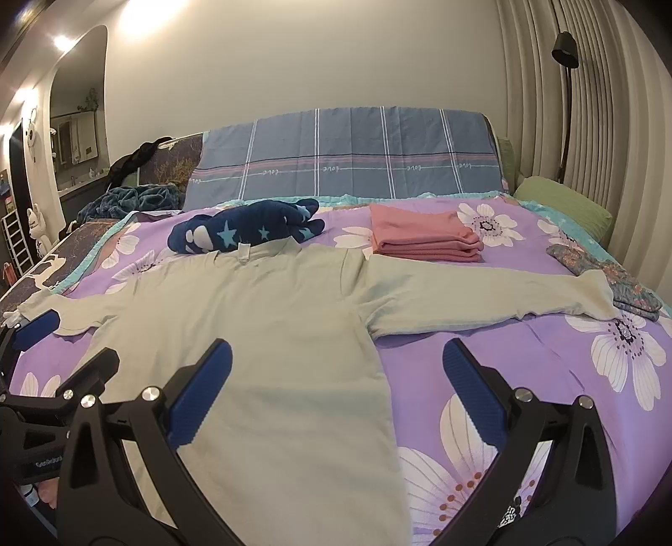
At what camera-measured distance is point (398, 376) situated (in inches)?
9.38

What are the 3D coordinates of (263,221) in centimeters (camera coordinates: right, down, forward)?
(-13.8, -8.8, 46.8)

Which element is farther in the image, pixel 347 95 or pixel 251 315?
pixel 347 95

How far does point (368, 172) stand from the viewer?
103.5 cm

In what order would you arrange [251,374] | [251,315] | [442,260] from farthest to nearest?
[442,260] → [251,315] → [251,374]

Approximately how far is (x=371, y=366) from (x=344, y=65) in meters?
1.440

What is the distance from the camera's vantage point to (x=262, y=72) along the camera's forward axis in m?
1.073

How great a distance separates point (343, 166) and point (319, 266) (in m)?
0.738

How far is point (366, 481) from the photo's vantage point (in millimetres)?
151

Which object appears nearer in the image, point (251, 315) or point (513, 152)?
point (251, 315)

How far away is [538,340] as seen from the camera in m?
0.230

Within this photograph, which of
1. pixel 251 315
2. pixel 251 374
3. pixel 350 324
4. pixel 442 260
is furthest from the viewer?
pixel 442 260

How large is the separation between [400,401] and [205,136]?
140.2 cm

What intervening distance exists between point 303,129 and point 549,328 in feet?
3.798

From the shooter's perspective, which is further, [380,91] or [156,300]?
[380,91]

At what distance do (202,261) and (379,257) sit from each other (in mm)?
349

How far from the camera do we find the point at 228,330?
0.307 m

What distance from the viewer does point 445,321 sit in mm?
284

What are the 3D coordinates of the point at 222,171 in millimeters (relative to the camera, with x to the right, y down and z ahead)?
(-508, -431, 1019)

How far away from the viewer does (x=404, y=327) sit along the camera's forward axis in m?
0.282

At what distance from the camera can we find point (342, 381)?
23.6 centimetres

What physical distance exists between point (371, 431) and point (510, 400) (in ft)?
0.544

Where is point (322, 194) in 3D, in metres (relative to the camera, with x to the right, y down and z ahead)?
(-0.056, -0.293, 1.002)
